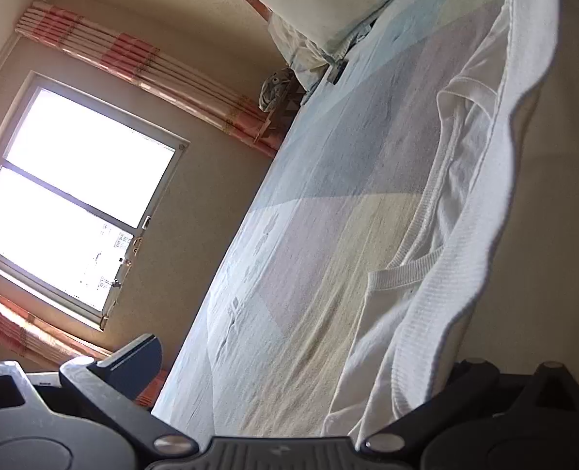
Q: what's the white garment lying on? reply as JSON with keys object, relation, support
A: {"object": "white garment", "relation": "on", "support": "checked bed sheet"}
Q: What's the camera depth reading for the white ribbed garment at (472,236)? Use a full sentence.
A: The range from the camera to the white ribbed garment at (472,236) is 0.4 feet.
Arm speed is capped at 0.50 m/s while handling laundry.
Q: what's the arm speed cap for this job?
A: The arm speed is capped at 0.50 m/s.
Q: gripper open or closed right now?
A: open, fingers apart
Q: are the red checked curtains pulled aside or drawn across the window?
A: The curtains are pulled aside, leaving the window uncovered.
